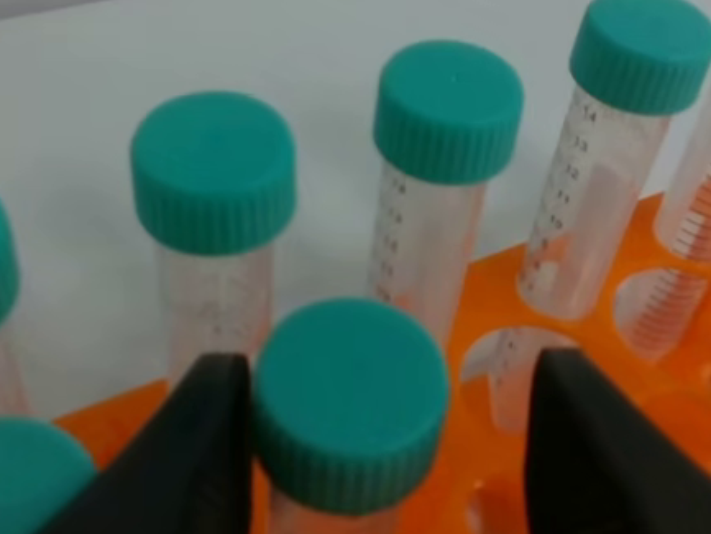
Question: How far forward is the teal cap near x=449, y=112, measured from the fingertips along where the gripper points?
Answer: about 0.030 m

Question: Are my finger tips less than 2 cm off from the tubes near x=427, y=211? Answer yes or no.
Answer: no

